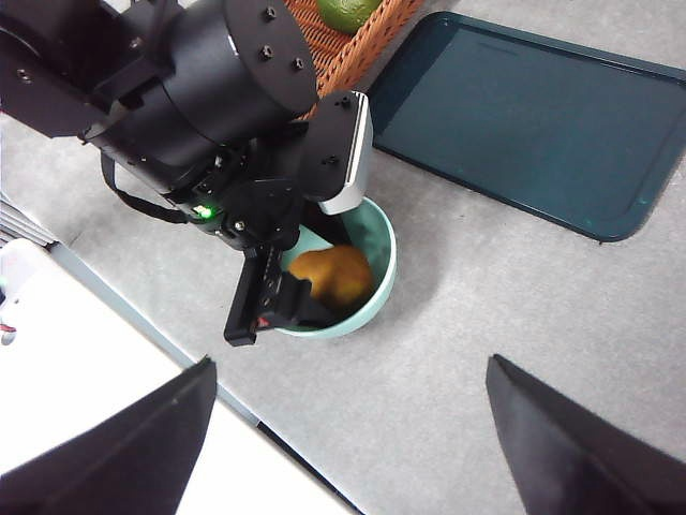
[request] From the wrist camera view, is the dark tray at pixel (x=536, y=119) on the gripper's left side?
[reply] No.
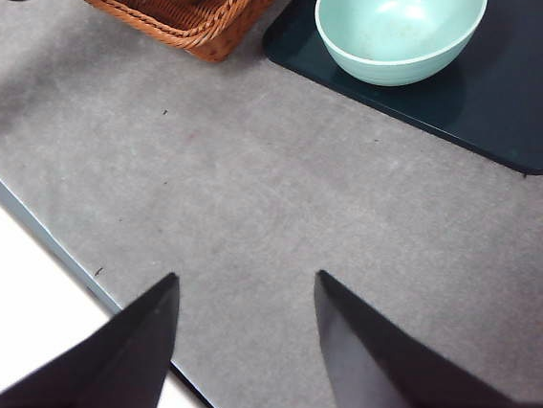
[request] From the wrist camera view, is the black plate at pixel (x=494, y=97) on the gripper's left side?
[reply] No.
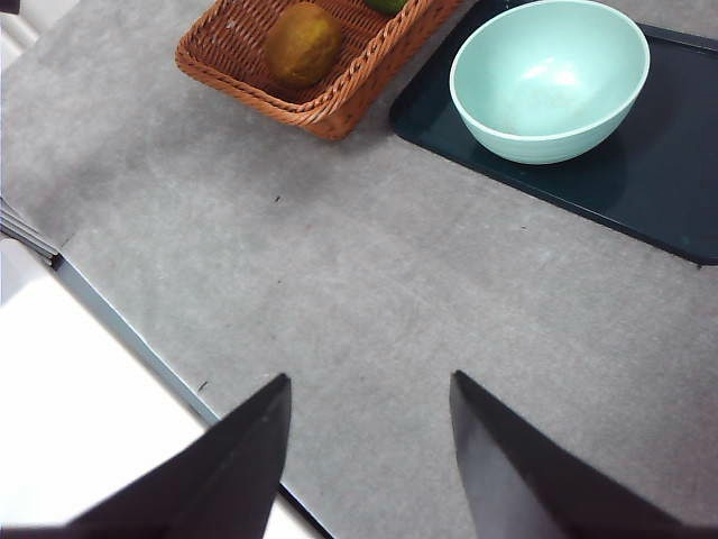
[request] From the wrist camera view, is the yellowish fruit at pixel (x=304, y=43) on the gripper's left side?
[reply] Yes.
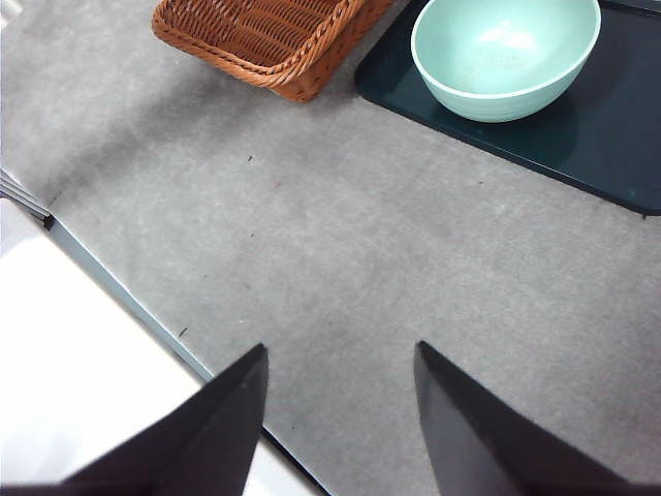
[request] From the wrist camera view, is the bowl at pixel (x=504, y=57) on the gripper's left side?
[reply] No.
